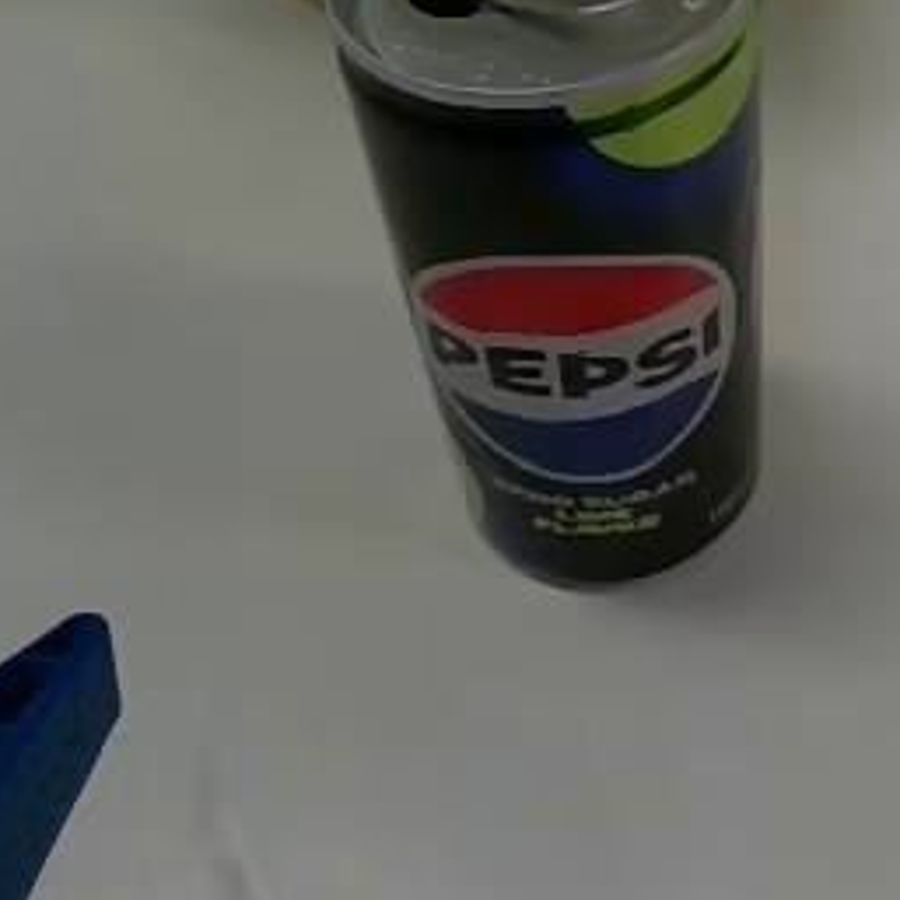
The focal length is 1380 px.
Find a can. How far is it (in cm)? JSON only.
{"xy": [555, 113], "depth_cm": 14.9}
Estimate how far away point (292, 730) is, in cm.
20.2
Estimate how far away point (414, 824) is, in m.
0.190
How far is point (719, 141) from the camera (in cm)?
16.3
